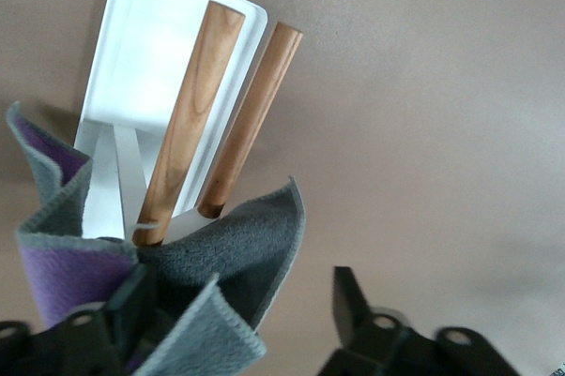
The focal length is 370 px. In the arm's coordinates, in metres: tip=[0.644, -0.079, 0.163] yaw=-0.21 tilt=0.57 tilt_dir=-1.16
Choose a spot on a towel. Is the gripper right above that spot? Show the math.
Towel: at (237, 250)
Going straight down, the gripper lands at: (220, 231)
Gap right in the image ~ 0.008 m
Gap up in the image ~ -0.012 m
Image right, in the arm's axes = (cos(yaw), sin(yaw)) = (cos(-0.21), sin(-0.21)) = (0.978, -0.208)
Image up, in the arm's axes = (-sin(yaw), cos(yaw)) = (0.208, 0.978)
Move = gap right * image right + gap up * image up = 0.008 * (0.978, -0.208) + (-0.012) * (0.208, 0.978) = (0.005, -0.013) m
Target = tip + move = (0.644, -0.079) + (0.005, -0.013) = (0.649, -0.092) m
Distance to move = sqrt(0.005**2 + (-0.013)**2) = 0.014 m
Lined up (within 0.02 m)? 0.014 < 0.02, so yes
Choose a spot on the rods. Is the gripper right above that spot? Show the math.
Rods: at (195, 103)
Going straight down, the gripper lands at: (220, 231)
Gap right in the image ~ -0.006 m
Gap up in the image ~ 0.080 m
Image right, in the arm's axes = (cos(yaw), sin(yaw)) = (cos(-0.21), sin(-0.21)) = (0.978, -0.208)
Image up, in the arm's axes = (-sin(yaw), cos(yaw)) = (0.208, 0.978)
Move = gap right * image right + gap up * image up = -0.006 * (0.978, -0.208) + 0.080 * (0.208, 0.978) = (0.011, 0.079) m
Target = tip + move = (0.644, -0.079) + (0.011, 0.079) = (0.655, 0.000) m
Distance to move = sqrt(0.011**2 + 0.079**2) = 0.080 m
Lined up (within 0.02 m)? 0.080 >= 0.02, so no
